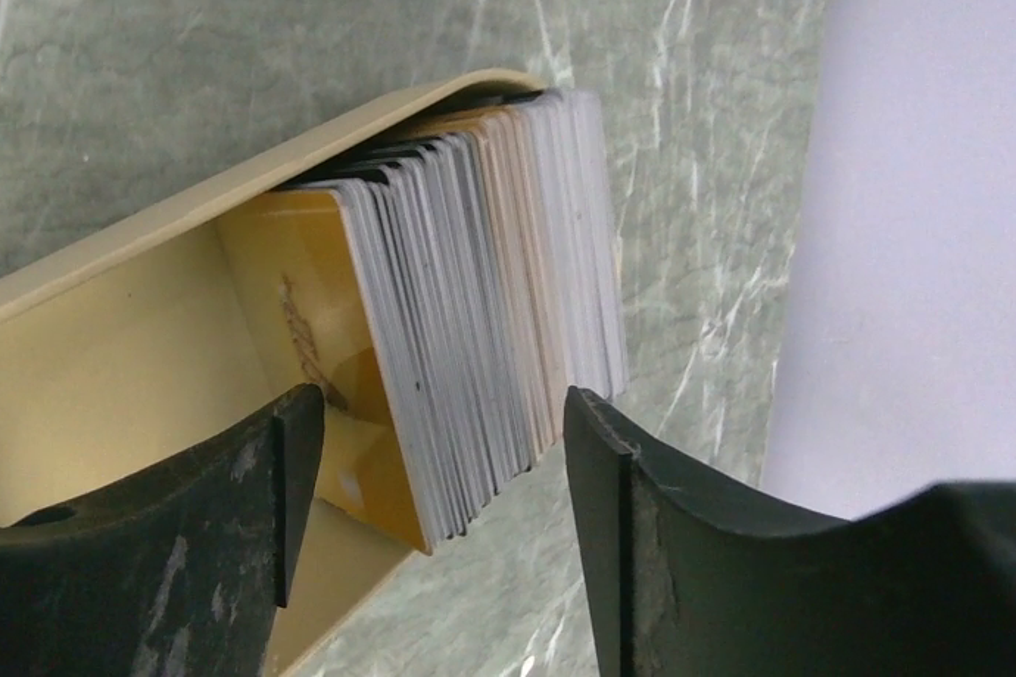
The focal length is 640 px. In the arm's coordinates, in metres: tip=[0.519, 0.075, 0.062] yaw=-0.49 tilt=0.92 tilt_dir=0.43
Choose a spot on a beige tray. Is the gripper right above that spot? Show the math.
Beige tray: pixel (80, 368)
Spot straight below the gripper: (442, 400)
Error right in the picture ≈ -0.066 m
Error up in the picture ≈ 0.008 m
Picture right, in the arm's axes = (cos(yaw), sin(yaw)) = (cos(-0.49), sin(-0.49)) = (0.882, -0.471)
Picture up, in the arm's axes = (-sin(yaw), cos(yaw)) = (0.471, 0.882)
Move = error right * picture right + error up * picture up = -0.066 * (0.882, -0.471) + 0.008 * (0.471, 0.882) = (-0.054, 0.038) m
New position = tip + move = (0.519, 0.075) + (-0.054, 0.038) = (0.465, 0.113) m
Distance to move = sqrt((-0.054)^2 + 0.038^2) = 0.066 m
Lined up (within 0.02 m)? 0.066 >= 0.02, so no
